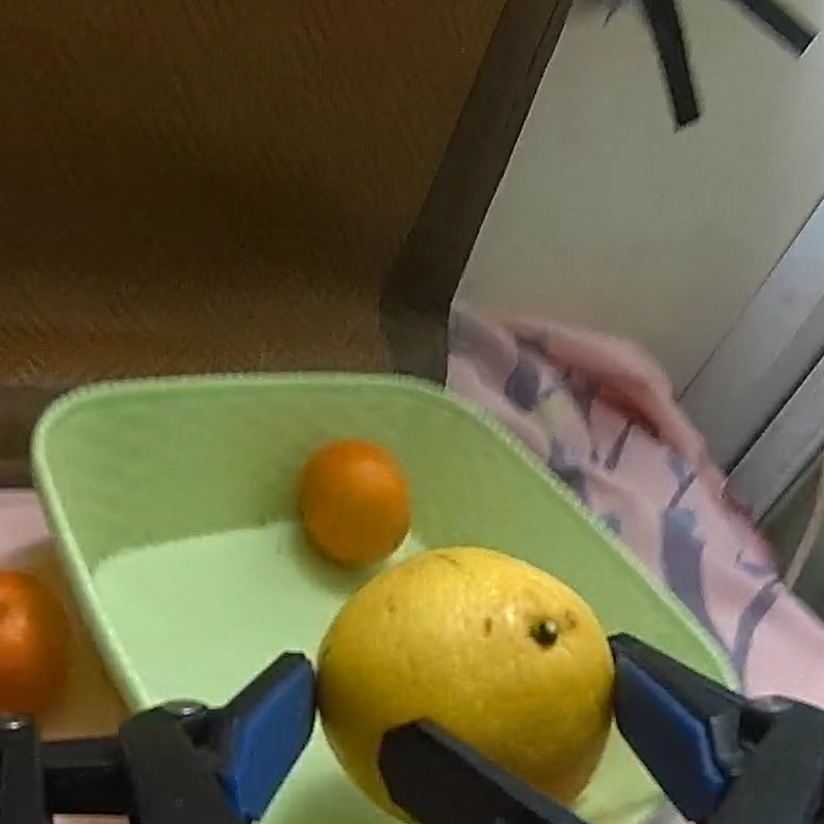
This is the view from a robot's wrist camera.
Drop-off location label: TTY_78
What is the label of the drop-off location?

The drop-off location label is TTY_78.

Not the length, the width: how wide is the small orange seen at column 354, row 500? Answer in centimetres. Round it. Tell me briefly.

Close to 4 cm.

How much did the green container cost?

The photo can't show what the green container cost, so I can't tell.

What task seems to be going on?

Moving fruit with a gripper

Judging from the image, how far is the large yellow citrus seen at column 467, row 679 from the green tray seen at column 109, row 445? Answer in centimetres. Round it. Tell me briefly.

About 14 cm, straight-line.

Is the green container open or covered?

Open, with no lid

